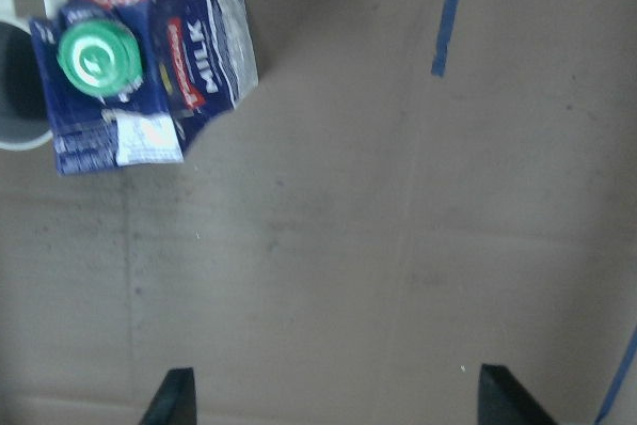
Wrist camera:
1. How should I move — left/right, up/down — so the gripper aims at the cup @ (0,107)?
left by 22.6 centimeters and up by 10.9 centimeters
2. Checking: how far is the cup from my camera right now?
35.2 centimeters
